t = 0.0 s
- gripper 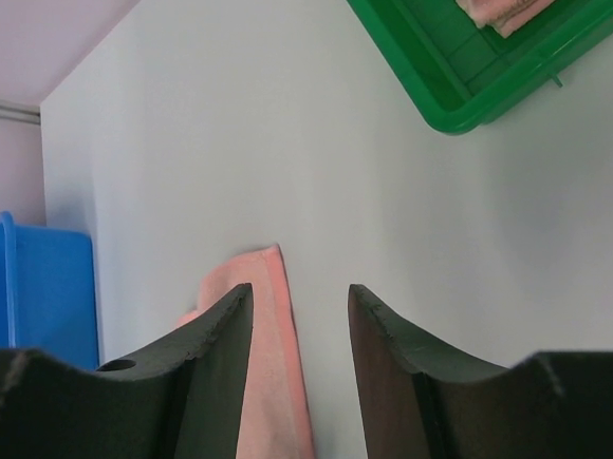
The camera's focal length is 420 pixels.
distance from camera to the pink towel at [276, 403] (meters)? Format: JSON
{"estimate_m": 0.418}
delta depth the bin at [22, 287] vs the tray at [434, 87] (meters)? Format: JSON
{"estimate_m": 0.285}
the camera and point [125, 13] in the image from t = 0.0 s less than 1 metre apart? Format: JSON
{"estimate": true}
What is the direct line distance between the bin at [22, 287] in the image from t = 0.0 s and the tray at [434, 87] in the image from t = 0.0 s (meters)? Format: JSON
{"estimate_m": 0.586}
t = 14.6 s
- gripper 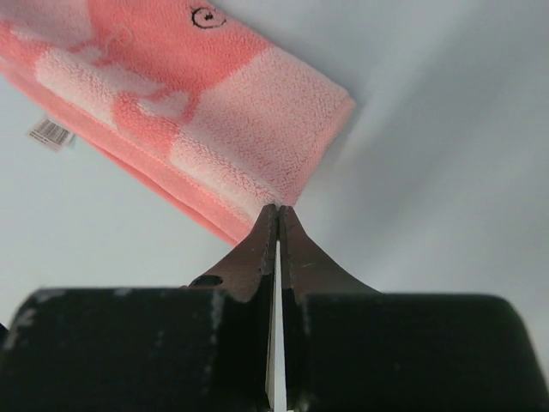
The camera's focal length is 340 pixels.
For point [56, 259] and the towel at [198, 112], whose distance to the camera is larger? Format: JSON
{"estimate": "point [56, 259]"}
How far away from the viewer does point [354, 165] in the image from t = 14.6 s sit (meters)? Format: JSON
{"estimate_m": 0.240}
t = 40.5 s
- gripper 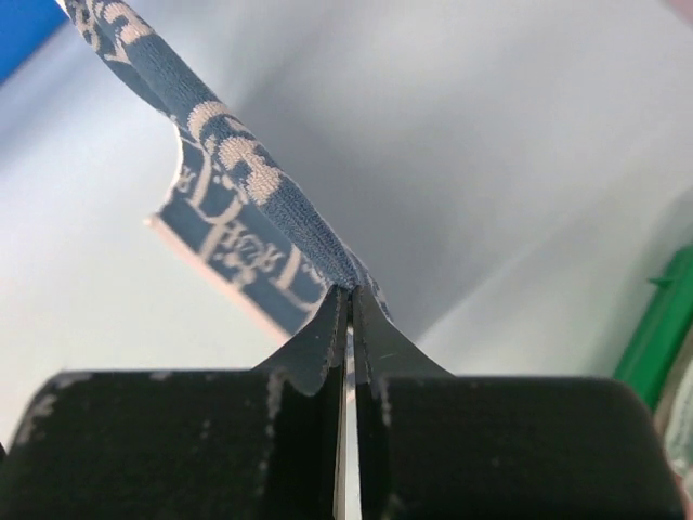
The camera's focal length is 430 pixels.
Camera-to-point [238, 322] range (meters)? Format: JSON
{"estimate_m": 0.379}
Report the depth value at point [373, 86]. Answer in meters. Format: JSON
{"estimate_m": 0.394}
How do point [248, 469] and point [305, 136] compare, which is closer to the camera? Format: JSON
{"estimate": "point [248, 469]"}
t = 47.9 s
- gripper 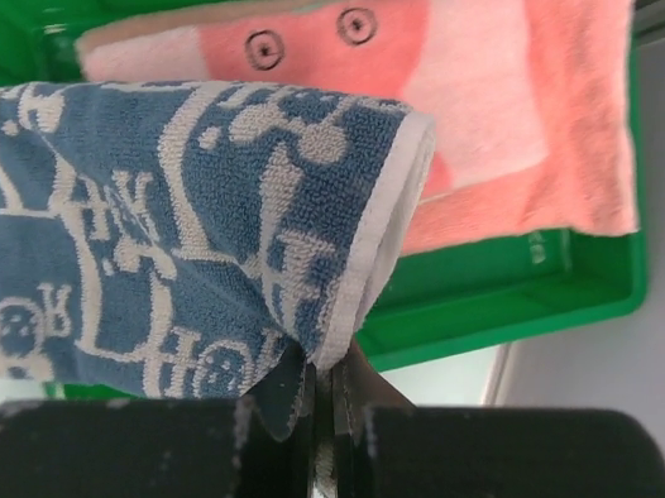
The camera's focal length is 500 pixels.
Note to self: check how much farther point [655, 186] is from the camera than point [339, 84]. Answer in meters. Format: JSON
{"estimate_m": 0.053}
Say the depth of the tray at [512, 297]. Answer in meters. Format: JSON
{"estimate_m": 0.349}
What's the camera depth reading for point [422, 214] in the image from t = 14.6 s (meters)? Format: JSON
{"estimate_m": 0.235}
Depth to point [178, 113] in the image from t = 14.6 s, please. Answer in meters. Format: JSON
{"estimate_m": 0.210}
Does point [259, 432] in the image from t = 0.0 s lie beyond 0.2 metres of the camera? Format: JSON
{"estimate": true}
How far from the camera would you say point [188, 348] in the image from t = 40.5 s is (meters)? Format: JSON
{"estimate_m": 0.383}
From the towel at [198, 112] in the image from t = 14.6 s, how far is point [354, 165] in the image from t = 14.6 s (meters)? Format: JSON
{"estimate_m": 0.113}
